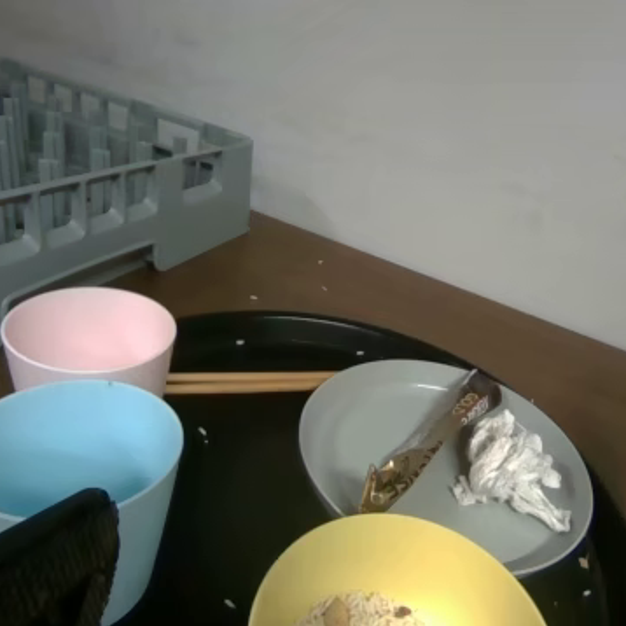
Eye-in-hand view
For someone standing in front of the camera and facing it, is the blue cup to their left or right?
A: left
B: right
B
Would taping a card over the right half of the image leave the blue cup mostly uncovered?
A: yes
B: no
A
